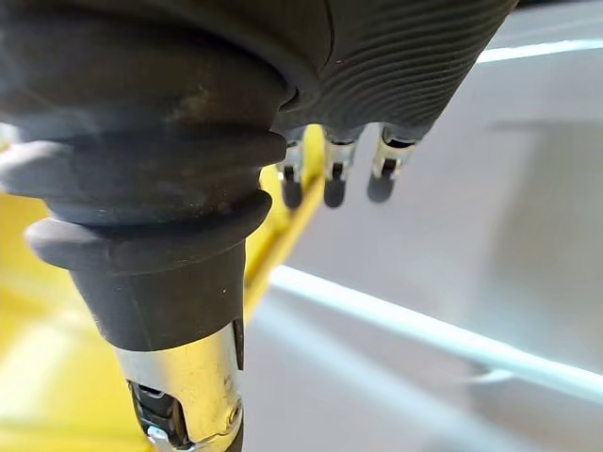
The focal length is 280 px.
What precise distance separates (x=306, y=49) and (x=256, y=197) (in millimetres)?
32

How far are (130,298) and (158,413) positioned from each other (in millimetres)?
36

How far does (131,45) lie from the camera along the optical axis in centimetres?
3.9

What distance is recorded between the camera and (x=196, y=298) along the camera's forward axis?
66 millimetres

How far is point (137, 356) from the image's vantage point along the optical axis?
6.8 centimetres

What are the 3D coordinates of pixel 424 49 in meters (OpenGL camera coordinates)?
(0.031, 0.044, -0.067)

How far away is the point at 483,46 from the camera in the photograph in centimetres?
7.1

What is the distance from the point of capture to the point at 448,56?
7.0 cm

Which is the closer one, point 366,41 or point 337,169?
point 366,41

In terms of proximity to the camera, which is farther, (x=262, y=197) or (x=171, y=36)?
(x=262, y=197)

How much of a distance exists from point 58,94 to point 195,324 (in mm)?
51

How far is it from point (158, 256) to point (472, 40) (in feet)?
0.277

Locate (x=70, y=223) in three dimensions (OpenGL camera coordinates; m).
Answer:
(-0.044, 0.003, -0.056)

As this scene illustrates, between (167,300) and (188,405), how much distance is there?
0.034m

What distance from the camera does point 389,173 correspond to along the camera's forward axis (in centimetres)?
15.9

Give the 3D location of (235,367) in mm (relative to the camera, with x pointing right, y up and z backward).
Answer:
(-18, -39, -85)

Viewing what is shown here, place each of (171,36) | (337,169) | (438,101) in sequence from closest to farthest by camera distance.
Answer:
(171,36)
(438,101)
(337,169)

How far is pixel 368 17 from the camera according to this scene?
5.9cm

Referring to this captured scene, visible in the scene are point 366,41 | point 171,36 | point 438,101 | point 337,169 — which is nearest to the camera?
point 171,36

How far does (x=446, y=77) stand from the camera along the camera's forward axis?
0.077m

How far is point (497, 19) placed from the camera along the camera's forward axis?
0.067 m

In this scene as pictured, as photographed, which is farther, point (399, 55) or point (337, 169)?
point (337, 169)
